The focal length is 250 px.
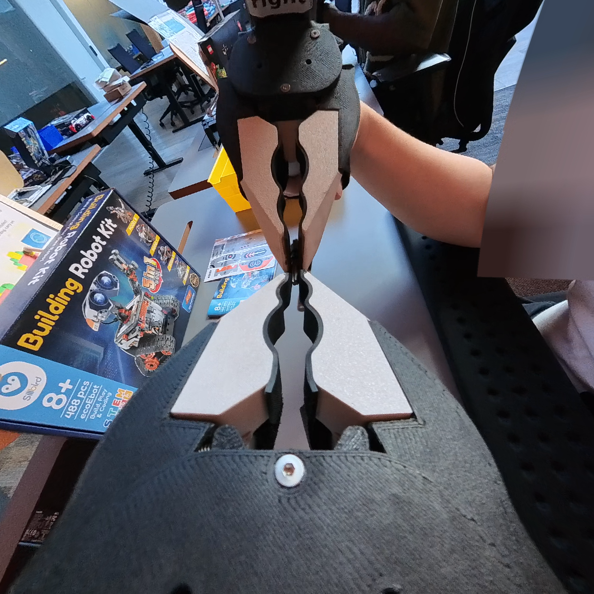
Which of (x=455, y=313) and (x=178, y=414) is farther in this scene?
(x=455, y=313)

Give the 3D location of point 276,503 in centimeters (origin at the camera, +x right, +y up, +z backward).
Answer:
(-0.4, -3.8, -4.6)

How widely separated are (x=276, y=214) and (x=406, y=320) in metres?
0.278

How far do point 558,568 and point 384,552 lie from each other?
288 mm

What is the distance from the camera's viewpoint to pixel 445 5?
0.706 meters

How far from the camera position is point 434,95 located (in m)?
0.883

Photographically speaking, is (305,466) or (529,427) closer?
(305,466)

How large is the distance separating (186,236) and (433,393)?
74.4 cm

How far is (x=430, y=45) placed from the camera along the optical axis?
0.756 meters

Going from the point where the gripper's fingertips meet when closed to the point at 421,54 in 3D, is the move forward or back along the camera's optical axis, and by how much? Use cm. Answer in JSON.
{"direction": "forward", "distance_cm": 61.1}

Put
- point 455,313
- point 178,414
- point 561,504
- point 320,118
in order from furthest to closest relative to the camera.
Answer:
point 455,313 > point 561,504 > point 320,118 > point 178,414

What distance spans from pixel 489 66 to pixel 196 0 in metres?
4.226

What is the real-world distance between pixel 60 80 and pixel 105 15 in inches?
77.11

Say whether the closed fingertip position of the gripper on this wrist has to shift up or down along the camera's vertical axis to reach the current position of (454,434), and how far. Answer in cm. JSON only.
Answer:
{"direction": "down", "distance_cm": 4.7}

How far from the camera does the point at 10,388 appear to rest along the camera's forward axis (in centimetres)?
23.5

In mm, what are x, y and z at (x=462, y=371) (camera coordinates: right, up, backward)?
(186, -83, -280)

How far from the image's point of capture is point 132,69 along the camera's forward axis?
3.601 metres

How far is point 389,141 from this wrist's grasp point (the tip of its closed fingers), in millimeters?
222

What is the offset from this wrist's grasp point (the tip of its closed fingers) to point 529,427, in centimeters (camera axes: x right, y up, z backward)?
(22.2, -13.8, -8.4)

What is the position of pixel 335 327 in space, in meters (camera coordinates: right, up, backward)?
(0.014, -0.011, -0.093)

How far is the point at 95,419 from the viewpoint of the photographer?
0.299 m

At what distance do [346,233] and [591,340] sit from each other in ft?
1.158

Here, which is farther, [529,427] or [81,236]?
[81,236]

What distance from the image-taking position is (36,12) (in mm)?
4011

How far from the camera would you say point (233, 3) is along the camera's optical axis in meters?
2.711

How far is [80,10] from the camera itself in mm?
4564

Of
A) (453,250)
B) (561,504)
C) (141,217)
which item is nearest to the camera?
(561,504)
